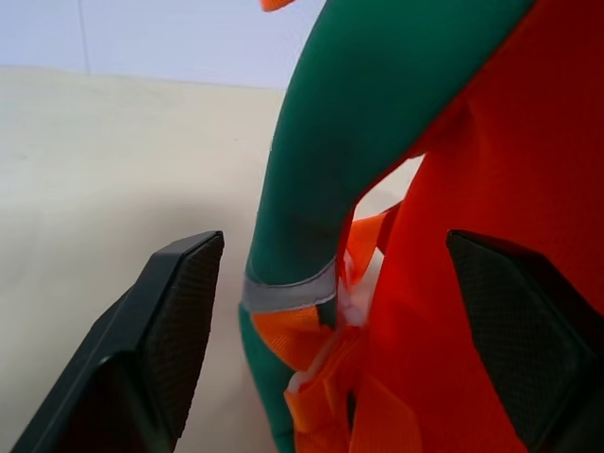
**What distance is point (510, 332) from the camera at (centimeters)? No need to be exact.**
7 centimeters

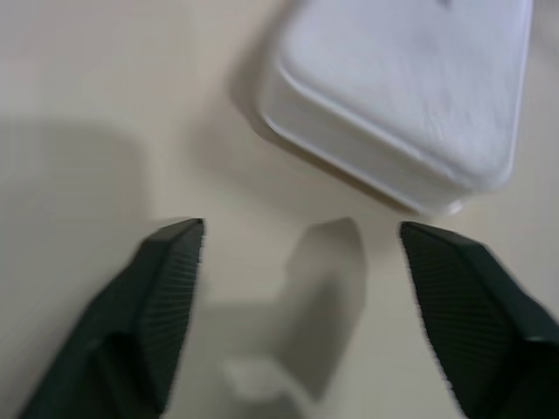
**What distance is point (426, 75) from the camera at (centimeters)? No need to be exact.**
10 centimeters

